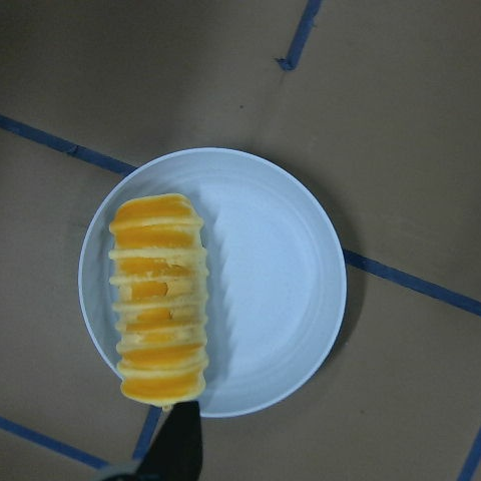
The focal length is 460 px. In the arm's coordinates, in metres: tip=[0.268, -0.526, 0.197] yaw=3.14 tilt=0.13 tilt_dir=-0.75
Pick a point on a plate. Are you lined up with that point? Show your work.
Plate: at (277, 283)
Where the gripper would land: (345, 320)
Error right in the image ~ -0.051 m
Error up in the image ~ 0.025 m
Image right, in the arm's axes = (cos(yaw), sin(yaw)) = (cos(3.14), sin(3.14)) = (-1.000, 0.002)
Image up, in the arm's axes = (-sin(yaw), cos(yaw)) = (-0.002, -1.000)
Move = error right * image right + error up * image up = -0.051 * (-1.000, 0.002) + 0.025 * (-0.002, -1.000) = (0.051, -0.025) m
Goal = tip + move = (0.268, -0.526) + (0.051, -0.025) = (0.319, -0.551) m
Distance to move = sqrt(0.051**2 + (-0.025)**2) = 0.057 m
Lined up (within 0.02 m)? 0.057 >= 0.02, so no
